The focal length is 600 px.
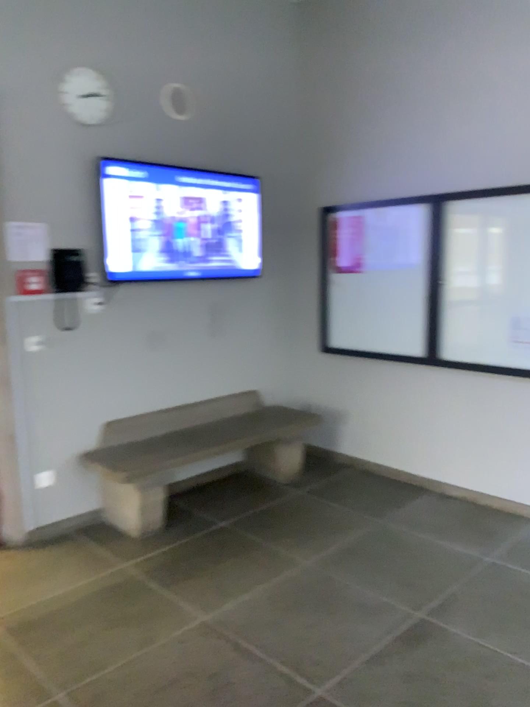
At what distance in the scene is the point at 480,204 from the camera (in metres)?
3.70

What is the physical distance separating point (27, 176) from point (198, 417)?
1.87 metres

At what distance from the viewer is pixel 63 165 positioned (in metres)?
3.38

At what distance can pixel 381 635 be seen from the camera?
251cm

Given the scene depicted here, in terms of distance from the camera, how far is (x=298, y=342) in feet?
16.0

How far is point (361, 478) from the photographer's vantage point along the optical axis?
4.34 meters

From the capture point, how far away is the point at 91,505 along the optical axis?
12.2 feet

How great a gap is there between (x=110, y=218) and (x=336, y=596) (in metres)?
2.44

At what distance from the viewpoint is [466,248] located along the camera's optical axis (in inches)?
149

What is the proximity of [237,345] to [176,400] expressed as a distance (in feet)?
2.15

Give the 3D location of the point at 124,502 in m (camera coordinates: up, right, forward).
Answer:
(-0.91, -0.81, 3.44)

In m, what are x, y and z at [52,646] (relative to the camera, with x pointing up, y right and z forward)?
(-1.24, -0.87, 2.46)

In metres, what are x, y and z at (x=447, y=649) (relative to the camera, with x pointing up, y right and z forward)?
(-1.23, 0.75, 2.42)

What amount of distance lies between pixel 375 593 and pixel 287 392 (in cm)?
225

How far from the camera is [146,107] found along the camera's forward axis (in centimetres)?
371

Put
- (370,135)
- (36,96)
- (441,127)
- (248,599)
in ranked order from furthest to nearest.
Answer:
1. (370,135)
2. (441,127)
3. (36,96)
4. (248,599)

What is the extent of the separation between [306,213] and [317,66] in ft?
3.57

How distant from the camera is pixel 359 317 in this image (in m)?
4.50

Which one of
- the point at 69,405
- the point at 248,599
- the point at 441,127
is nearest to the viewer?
the point at 248,599

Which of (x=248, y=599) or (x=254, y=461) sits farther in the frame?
(x=254, y=461)

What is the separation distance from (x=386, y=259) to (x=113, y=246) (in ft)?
6.25

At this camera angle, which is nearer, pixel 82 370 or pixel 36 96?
pixel 36 96

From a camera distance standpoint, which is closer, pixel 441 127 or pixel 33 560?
pixel 33 560
